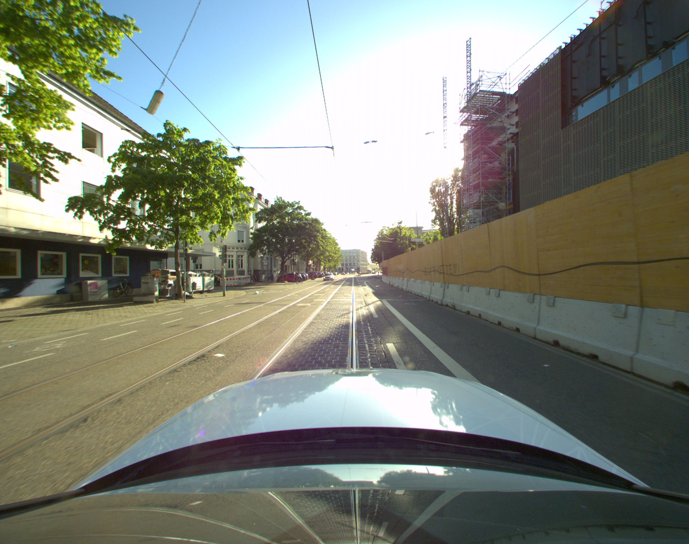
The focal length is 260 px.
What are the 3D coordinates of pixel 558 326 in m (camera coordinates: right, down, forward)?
(4.32, 1.15, 5.32)

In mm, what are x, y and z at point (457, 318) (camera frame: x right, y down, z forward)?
(3439, 1497, 8218)

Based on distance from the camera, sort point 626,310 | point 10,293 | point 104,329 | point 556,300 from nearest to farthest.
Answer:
1. point 626,310
2. point 556,300
3. point 104,329
4. point 10,293

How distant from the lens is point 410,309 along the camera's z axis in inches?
397

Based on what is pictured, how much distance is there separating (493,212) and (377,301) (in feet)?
76.1

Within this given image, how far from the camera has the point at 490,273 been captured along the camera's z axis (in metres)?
8.07

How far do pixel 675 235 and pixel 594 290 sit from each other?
4.69 feet

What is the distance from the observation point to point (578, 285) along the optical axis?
16.2 feet

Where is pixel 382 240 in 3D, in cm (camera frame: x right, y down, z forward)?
(820, -725, 6302)

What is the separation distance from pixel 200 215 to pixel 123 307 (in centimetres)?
718

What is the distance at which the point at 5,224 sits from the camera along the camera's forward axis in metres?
10.0

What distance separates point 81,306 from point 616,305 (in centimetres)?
1823

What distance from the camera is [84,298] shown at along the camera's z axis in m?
14.3

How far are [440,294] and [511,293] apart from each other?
5291 mm

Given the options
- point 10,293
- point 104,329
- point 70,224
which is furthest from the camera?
point 70,224

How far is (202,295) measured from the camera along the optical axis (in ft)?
56.5

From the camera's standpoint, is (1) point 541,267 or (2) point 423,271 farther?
(2) point 423,271

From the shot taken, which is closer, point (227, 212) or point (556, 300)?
point (556, 300)

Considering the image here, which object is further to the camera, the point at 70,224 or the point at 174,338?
the point at 70,224

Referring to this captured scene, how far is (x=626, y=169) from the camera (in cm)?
387

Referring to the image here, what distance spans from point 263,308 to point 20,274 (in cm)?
1140

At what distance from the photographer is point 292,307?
1092 cm

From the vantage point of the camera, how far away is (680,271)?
11.2ft
